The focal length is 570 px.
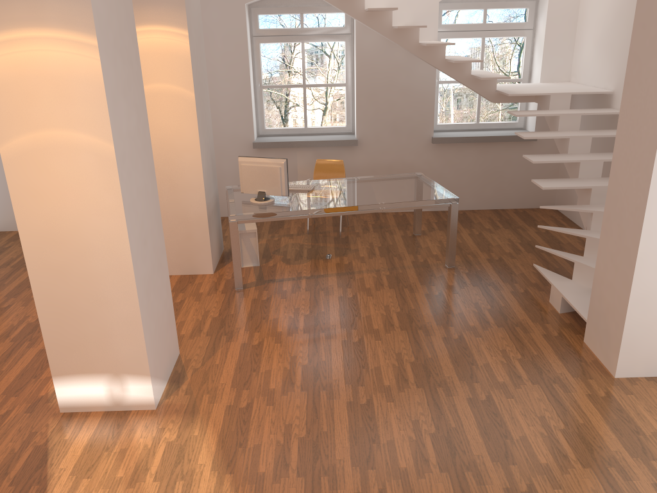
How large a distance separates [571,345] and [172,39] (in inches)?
166

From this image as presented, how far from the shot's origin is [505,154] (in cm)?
740

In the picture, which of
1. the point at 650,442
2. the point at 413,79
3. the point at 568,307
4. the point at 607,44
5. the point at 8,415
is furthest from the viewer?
the point at 413,79

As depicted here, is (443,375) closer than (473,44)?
Yes

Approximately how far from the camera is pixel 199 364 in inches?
168

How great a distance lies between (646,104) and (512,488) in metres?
2.42

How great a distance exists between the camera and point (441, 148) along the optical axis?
7363 millimetres

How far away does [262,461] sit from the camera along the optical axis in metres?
3.29

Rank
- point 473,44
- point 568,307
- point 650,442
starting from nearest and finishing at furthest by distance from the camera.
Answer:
point 650,442 < point 568,307 < point 473,44

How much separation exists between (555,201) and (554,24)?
7.35 feet

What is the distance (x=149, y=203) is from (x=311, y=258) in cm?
266

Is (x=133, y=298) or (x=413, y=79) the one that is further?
(x=413, y=79)

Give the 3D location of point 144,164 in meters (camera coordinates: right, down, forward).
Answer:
(-1.19, -0.53, 3.68)

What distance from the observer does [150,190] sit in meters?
3.78

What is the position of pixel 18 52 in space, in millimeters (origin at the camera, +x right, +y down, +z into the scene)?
(-1613, -1006, 2958)

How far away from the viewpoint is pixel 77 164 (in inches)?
125

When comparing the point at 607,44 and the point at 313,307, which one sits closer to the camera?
the point at 313,307

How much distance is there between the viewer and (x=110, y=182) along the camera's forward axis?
3213 millimetres

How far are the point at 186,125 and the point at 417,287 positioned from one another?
2.65 m

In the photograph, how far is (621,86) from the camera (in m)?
5.89

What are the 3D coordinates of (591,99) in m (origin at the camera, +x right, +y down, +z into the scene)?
(3.03, -1.69, 6.54)

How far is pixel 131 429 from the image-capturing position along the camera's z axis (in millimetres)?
3580

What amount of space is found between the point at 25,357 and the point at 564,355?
4.12m
